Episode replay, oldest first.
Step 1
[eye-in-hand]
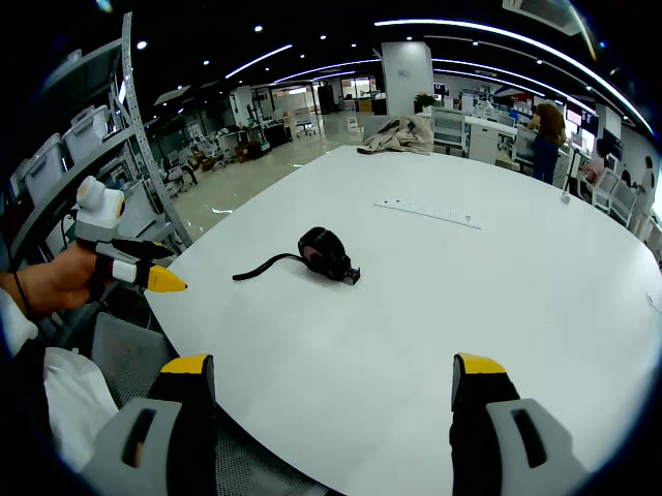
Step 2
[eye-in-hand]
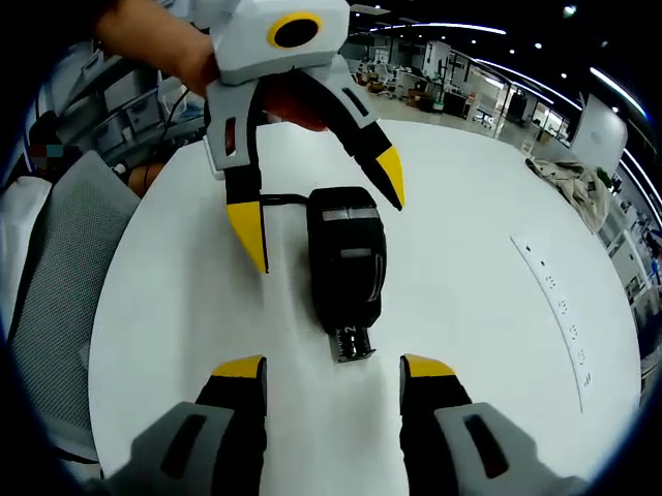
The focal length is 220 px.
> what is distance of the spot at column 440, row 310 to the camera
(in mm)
175 millimeters from the camera.
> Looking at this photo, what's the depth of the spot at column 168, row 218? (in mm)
239 millimeters, roughly.
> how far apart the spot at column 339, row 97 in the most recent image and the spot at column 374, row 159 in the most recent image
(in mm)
They're about 49 millimeters apart.
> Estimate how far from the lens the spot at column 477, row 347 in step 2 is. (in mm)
It's 152 millimeters away.
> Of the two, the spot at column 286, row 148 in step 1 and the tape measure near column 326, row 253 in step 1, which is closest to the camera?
I'd say the tape measure near column 326, row 253 in step 1.
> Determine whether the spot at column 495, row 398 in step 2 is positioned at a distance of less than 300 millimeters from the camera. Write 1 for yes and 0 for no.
1
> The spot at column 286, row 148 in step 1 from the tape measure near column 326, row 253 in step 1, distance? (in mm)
Straight line: 4894 millimeters.
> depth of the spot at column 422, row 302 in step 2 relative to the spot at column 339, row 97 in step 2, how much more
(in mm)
64 millimeters behind.
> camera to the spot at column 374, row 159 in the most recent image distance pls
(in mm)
It's about 136 millimeters away.
